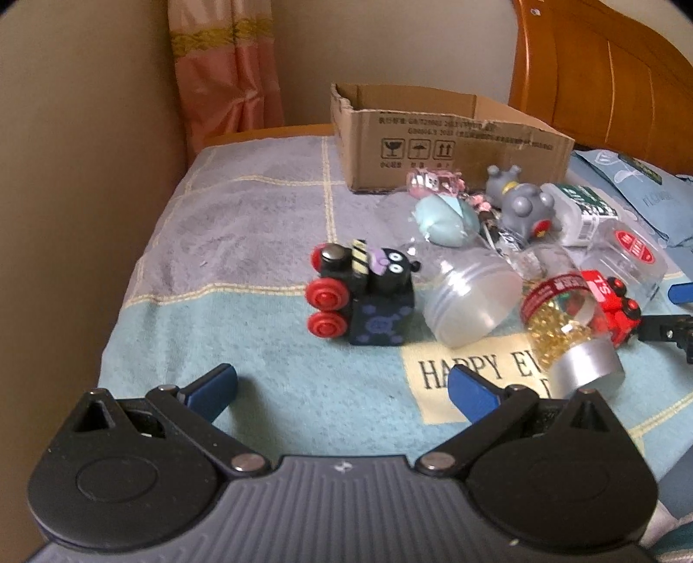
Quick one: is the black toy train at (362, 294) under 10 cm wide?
Yes.
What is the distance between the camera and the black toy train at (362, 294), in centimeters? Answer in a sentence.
From where the picture was taken, the black toy train at (362, 294) is about 14 cm away.
